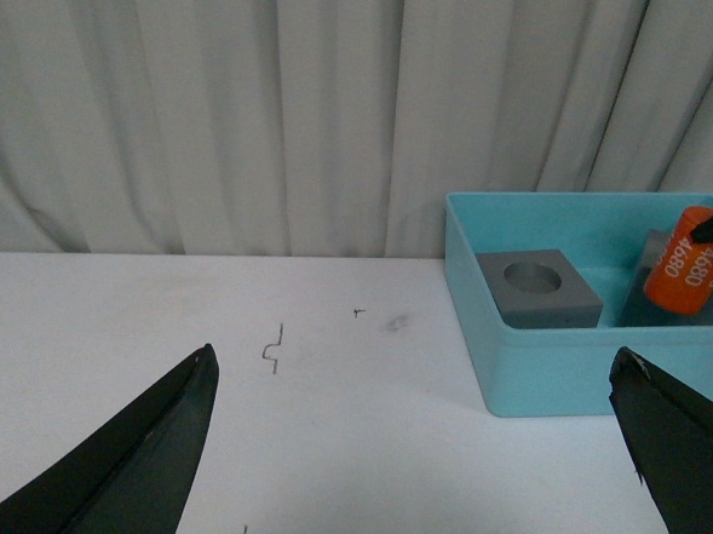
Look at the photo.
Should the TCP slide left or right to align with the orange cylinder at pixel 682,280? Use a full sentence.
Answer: Relative to my fingers, the orange cylinder at pixel 682,280 is on my right.
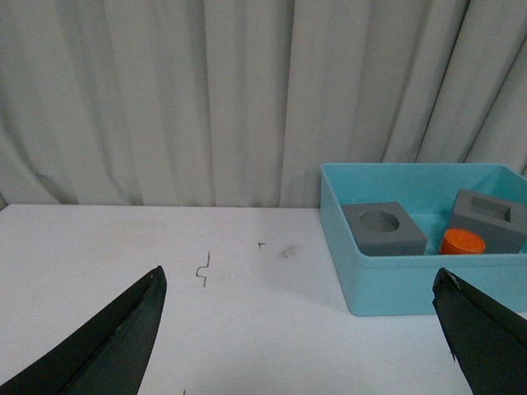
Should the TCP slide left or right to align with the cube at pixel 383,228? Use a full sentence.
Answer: Relative to my fingers, the cube at pixel 383,228 is on my right.
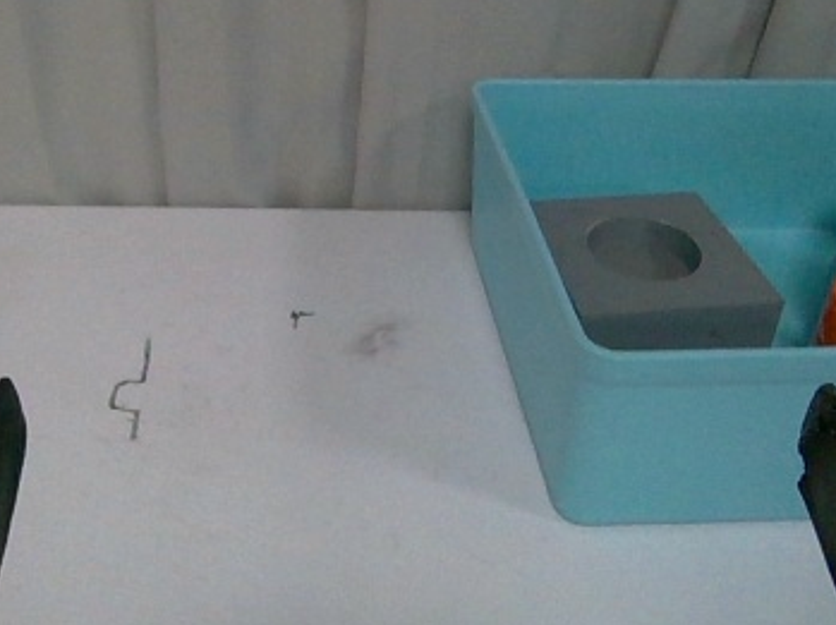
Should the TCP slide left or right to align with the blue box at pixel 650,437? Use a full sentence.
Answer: Relative to my fingers, the blue box at pixel 650,437 is on my right.
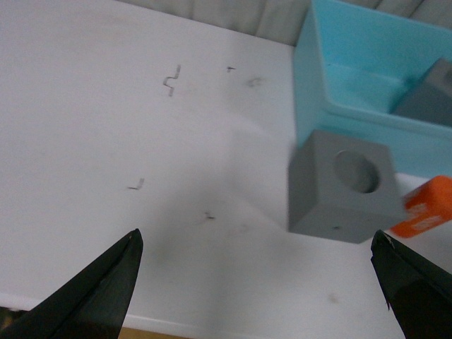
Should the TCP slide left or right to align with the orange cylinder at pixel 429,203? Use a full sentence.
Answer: Relative to my fingers, the orange cylinder at pixel 429,203 is on my right.
